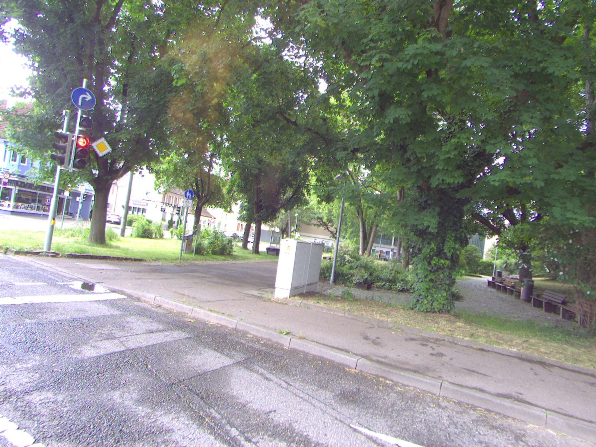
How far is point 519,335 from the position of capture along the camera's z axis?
763 centimetres

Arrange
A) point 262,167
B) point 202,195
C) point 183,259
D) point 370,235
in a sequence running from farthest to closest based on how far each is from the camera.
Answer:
point 370,235 → point 202,195 → point 262,167 → point 183,259

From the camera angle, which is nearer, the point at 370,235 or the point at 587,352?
the point at 587,352

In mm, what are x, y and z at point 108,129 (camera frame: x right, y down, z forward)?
(-7343, -3525, 14732)

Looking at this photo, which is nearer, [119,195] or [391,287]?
[391,287]

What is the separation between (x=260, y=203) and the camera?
1082 inches

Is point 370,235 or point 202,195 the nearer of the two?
point 202,195

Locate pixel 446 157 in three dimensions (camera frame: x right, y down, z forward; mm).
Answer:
(2434, -1035, 5926)

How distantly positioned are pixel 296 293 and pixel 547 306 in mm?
11311

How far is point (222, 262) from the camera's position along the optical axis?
18.1m

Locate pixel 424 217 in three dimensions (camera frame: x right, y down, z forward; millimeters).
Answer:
(2696, -124, 7746)

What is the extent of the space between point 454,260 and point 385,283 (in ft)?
23.0

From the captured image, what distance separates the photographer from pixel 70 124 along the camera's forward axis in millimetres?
12830

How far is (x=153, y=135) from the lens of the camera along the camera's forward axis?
49.9 feet

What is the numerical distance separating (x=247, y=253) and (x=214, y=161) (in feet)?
27.9

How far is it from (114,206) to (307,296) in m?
59.3

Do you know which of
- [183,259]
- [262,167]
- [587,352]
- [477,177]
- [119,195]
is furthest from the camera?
[119,195]

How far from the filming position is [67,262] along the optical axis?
10.4 meters

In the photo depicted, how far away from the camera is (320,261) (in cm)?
1038

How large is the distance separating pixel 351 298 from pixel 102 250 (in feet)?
34.7

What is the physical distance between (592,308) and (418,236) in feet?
13.0

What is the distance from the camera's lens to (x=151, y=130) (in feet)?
47.4

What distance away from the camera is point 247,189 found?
77.0 feet
